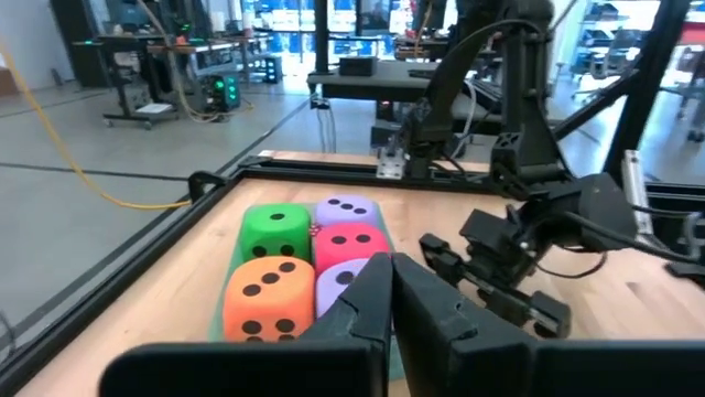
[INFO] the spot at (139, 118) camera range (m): 4.155
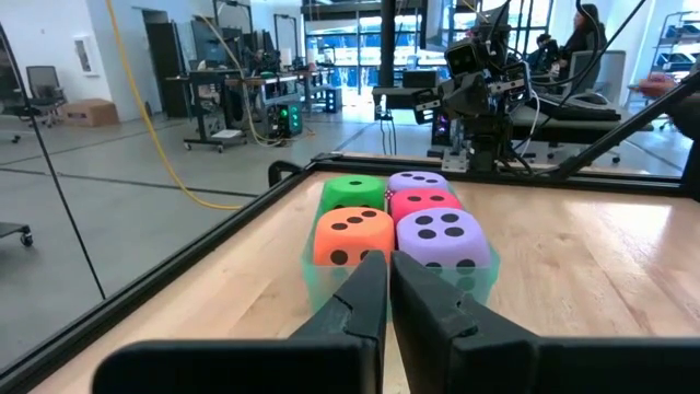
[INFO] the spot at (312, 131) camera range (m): 5.205
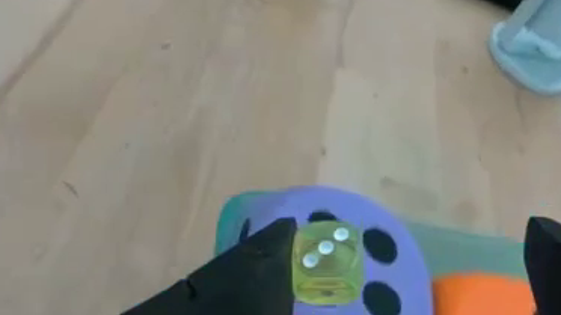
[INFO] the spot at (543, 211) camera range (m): 0.359
